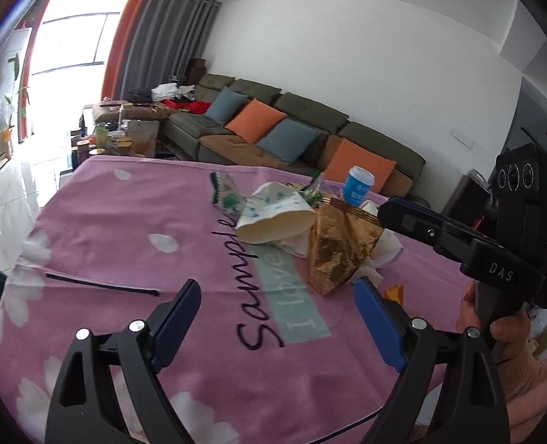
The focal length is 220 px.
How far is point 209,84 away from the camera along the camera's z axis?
230.8 cm

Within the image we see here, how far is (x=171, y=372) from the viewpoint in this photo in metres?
0.108

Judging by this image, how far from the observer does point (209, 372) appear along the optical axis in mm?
118

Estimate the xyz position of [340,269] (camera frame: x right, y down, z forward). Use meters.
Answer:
(0.068, 0.049, 0.212)

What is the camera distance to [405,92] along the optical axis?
4.138 ft

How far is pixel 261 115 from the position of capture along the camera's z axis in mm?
1712

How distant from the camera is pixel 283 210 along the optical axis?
241 millimetres

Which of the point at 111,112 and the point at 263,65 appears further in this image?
the point at 263,65

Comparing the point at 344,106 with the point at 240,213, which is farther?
the point at 344,106

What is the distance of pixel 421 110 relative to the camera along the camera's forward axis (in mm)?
1228

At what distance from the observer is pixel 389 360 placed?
0.066 meters

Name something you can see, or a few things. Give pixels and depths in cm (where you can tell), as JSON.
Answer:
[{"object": "pink desk", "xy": [117, 220], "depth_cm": 19.5}, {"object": "crushed paper cup", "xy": [275, 220], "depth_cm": 24.2}, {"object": "clear packet", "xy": [226, 191]}, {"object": "orange scrap", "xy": [395, 293], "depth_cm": 21.9}, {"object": "thin dark strip", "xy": [96, 284], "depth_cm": 13.0}]

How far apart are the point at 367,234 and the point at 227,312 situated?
6.20 inches

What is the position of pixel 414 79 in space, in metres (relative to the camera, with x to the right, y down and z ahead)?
(1.122, -1.142, 1.171)

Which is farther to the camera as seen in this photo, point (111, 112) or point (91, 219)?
point (111, 112)

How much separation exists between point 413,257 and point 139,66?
12.308ft

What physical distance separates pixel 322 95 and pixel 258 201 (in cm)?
191.7

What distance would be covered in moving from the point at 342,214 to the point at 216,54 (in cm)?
359.6
